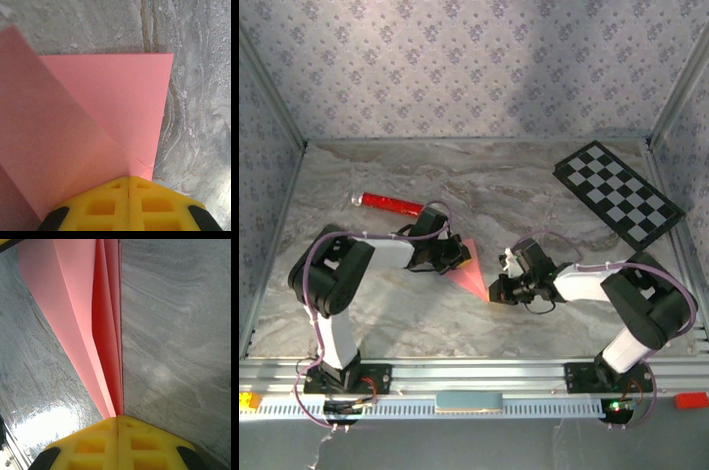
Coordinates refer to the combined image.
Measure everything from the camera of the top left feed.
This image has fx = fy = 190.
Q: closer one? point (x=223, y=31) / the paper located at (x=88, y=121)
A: the paper located at (x=88, y=121)
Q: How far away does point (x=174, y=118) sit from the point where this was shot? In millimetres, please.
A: roughly 106 millimetres
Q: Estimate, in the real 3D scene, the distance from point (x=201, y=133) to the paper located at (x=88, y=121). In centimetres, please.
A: roughly 11 centimetres
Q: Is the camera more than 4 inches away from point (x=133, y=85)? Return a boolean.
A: false
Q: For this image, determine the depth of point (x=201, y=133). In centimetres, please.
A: roughly 14 centimetres
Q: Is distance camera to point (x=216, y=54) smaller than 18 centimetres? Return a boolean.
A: true
